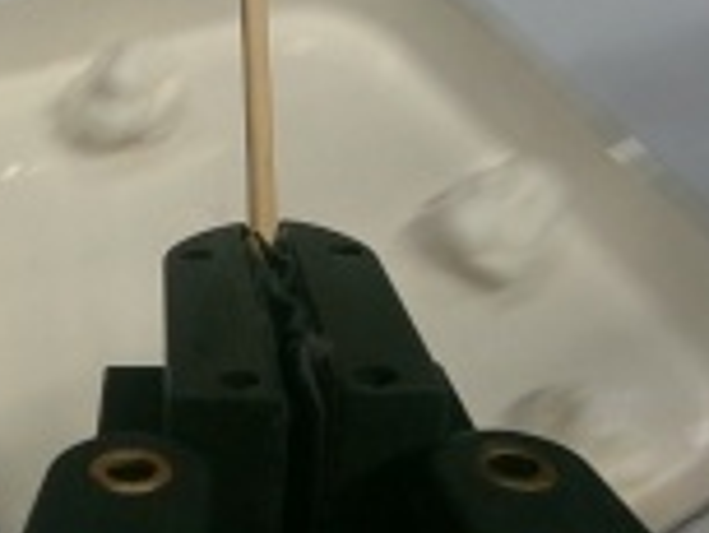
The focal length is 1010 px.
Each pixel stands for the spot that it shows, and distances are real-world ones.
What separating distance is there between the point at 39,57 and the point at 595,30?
0.489 ft

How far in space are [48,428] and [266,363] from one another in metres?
0.09

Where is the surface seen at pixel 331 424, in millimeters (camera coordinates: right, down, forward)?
(-2, 12, 76)

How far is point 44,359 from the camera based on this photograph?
166 mm

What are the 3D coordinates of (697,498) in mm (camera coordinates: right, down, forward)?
(58, 40, 188)

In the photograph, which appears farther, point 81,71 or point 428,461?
point 81,71

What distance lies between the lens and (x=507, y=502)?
0.07m

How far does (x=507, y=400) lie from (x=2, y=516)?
93 mm

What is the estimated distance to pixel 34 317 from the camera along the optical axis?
6.70 inches

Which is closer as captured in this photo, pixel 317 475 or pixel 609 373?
pixel 317 475

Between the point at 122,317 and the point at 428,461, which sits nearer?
the point at 428,461

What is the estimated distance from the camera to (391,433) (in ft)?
0.25

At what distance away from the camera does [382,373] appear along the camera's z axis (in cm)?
7.9

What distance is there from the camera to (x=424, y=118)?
23.4 centimetres

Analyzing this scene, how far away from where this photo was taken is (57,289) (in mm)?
175

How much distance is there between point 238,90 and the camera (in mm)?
222

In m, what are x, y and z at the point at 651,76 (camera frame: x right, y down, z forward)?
(0.073, -0.048, 0.273)

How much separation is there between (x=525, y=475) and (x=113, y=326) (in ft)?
0.38

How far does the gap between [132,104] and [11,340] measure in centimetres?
6.5

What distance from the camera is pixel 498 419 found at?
187mm

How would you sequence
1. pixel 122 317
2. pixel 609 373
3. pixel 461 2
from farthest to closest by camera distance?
pixel 461 2, pixel 609 373, pixel 122 317

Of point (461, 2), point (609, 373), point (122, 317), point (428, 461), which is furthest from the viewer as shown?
point (461, 2)

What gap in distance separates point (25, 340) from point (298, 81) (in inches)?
3.74
